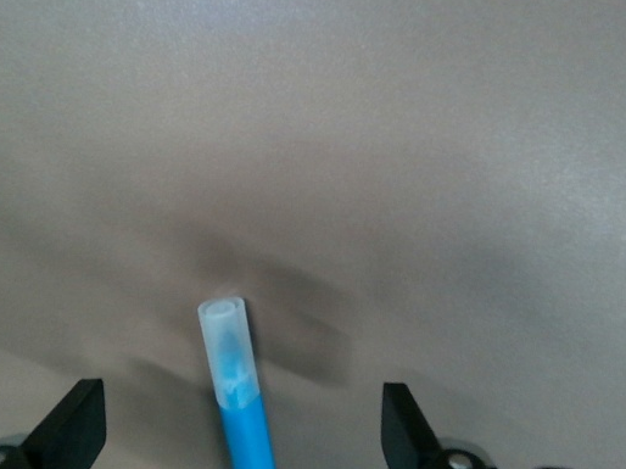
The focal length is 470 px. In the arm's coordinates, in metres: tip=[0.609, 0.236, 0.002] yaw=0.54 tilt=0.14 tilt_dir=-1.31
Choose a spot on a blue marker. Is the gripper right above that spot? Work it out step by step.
Blue marker: pixel (251, 446)
Spot straight below the gripper: (248, 394)
Offset right in the image ≈ 0.001 m
Offset up in the image ≈ -0.020 m
Image right, in the arm's axes = (cos(yaw), sin(yaw)) = (cos(0.54), sin(0.54)) = (0.858, 0.514)
Image up, in the arm's axes = (-sin(yaw), cos(yaw)) = (-0.514, 0.858)
Move = offset right × image right + offset up × image up = 0.001 × (0.858, 0.514) + (-0.020) × (-0.514, 0.858) = (0.011, -0.017) m
New position = tip + move = (0.609, 0.236) + (0.011, -0.017) = (0.620, 0.219) m
Distance to move = √(0.011² + (-0.017)²) = 0.02025 m
Lined up (within 0.02 m)? 0.02025 ≥ 0.02, so no
